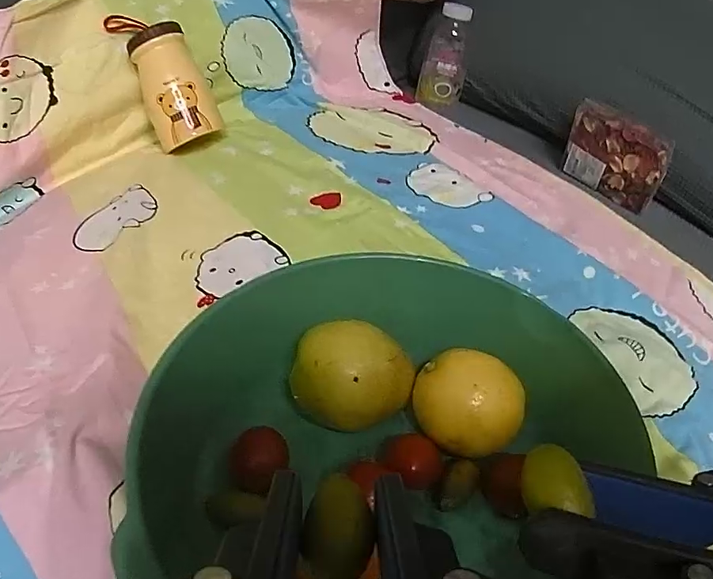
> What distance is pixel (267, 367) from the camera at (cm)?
24
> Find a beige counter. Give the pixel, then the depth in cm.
Not in the image
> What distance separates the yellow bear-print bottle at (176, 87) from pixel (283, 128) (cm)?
14
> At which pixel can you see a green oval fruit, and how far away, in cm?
(339, 538), 10 cm
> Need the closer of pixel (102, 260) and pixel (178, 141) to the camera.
pixel (102, 260)
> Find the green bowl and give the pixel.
(176, 395)
